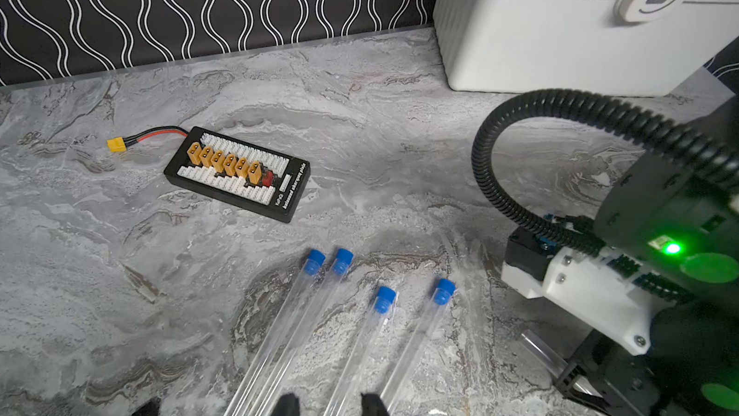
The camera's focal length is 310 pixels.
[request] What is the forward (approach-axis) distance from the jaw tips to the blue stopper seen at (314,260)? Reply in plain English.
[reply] Around 19.3 cm to go.
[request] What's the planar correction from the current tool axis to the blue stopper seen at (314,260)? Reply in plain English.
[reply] Move the gripper 1.7 cm left and 6.2 cm down.
